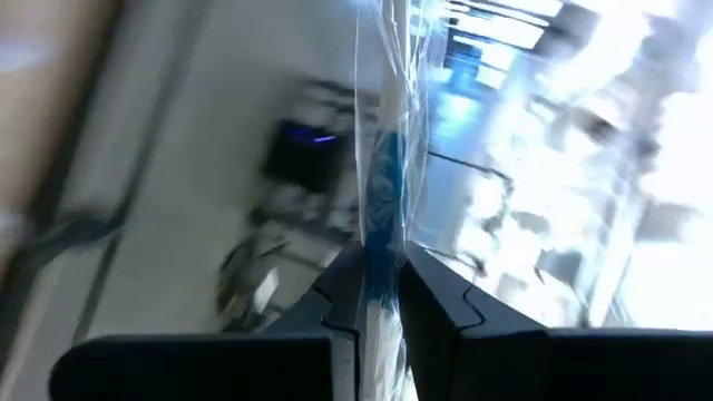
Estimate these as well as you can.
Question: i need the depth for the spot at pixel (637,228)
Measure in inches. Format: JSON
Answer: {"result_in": 101.4}

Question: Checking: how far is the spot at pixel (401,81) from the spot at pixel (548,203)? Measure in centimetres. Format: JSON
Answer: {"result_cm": 300.3}

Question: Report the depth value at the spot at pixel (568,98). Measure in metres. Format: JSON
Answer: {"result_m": 2.732}

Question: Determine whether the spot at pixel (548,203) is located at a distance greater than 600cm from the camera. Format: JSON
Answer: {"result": false}

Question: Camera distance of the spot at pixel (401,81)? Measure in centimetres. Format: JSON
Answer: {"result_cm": 8.6}

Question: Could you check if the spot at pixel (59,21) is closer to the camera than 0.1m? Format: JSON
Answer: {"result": false}

